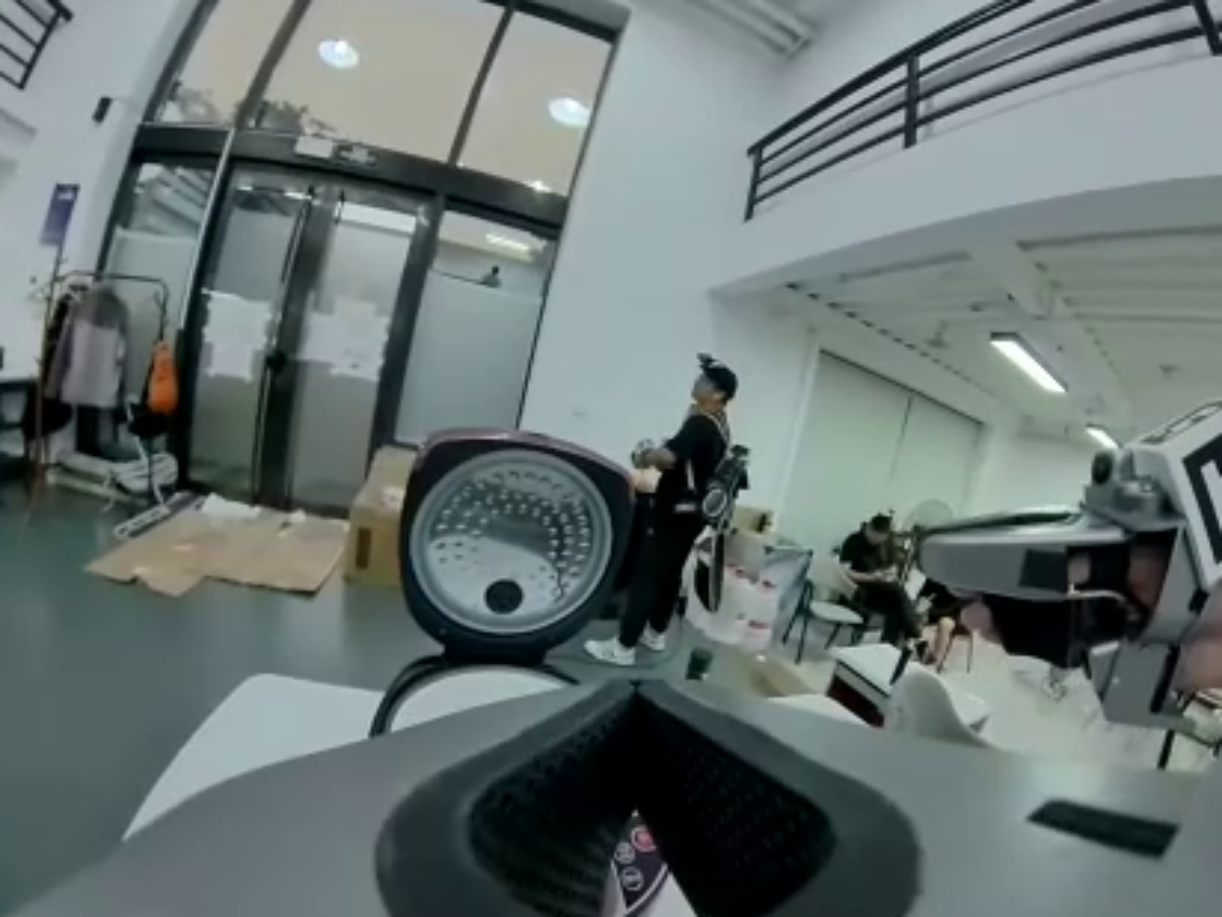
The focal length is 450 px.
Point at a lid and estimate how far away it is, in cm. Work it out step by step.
Location: (514, 541)
Endpoints: (401, 533), (622, 561)
Span in the image = √((622 - 401)² + (561 - 533)²) = 223 px
Physical span ≈ 25.7 cm
Distance = focal length × physical span / span in the image = 450 × 25.7 / 223 = 51.9 cm
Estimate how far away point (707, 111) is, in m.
3.08
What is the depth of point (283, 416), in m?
2.70
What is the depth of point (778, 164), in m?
2.97
